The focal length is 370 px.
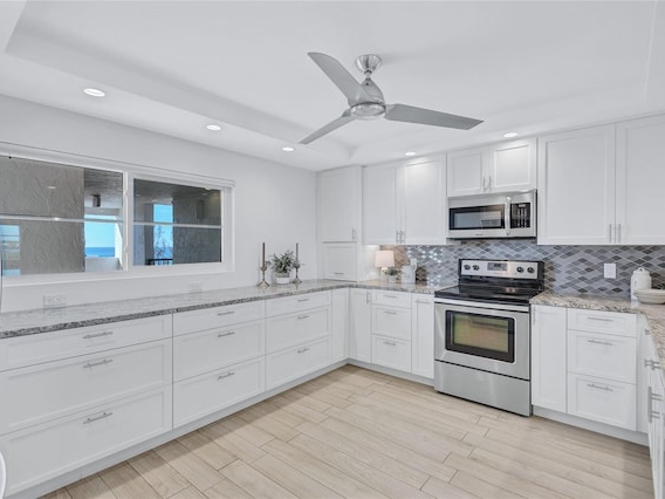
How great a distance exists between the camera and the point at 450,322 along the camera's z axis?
3.28 m

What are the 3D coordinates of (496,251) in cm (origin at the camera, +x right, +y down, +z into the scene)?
(163, 2, 361)

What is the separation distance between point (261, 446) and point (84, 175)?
237 cm

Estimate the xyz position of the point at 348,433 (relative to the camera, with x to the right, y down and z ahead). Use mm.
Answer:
(117, 1337, 2662)

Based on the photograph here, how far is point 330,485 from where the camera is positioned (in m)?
2.11

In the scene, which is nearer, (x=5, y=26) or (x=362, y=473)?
(x=5, y=26)

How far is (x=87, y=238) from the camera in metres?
2.80

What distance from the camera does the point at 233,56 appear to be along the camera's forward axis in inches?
83.2

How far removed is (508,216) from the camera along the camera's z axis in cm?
325

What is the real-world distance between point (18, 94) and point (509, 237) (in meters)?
3.76

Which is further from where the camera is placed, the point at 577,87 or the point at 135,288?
the point at 135,288

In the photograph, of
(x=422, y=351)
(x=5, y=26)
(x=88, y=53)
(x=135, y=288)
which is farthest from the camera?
(x=422, y=351)

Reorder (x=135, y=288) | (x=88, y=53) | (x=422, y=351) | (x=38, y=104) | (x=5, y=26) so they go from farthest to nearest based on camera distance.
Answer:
(x=422, y=351), (x=135, y=288), (x=38, y=104), (x=88, y=53), (x=5, y=26)

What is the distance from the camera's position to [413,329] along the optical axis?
11.7 feet

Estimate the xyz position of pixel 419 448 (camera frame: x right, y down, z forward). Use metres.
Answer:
(0.59, 1.34, 2.47)

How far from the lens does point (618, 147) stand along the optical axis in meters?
2.75

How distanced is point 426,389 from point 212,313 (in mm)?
2093

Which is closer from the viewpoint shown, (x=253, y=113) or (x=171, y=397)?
(x=171, y=397)

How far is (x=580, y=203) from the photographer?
2.93m

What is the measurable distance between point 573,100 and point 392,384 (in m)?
2.84

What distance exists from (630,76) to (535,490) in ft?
8.46

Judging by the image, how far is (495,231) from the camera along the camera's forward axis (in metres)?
3.32

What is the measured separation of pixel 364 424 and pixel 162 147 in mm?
2789
